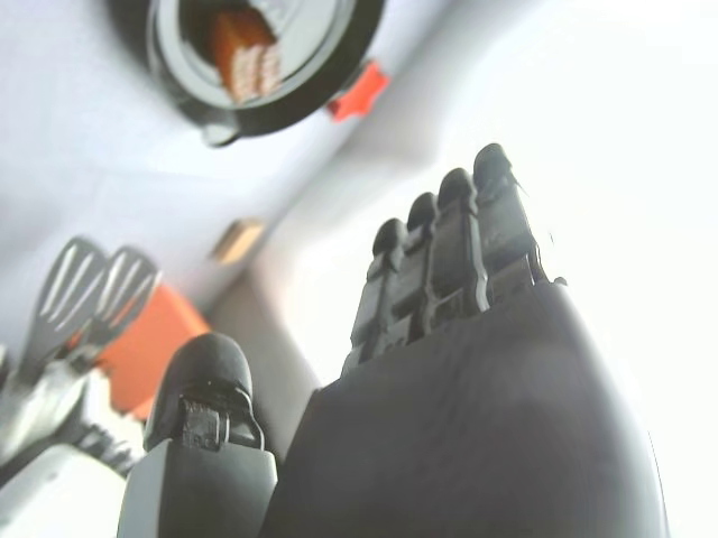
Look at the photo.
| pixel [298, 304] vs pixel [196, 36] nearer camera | pixel [196, 36] |
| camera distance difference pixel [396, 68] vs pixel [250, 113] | 0.118 m |
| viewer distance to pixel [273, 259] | 0.501 m |
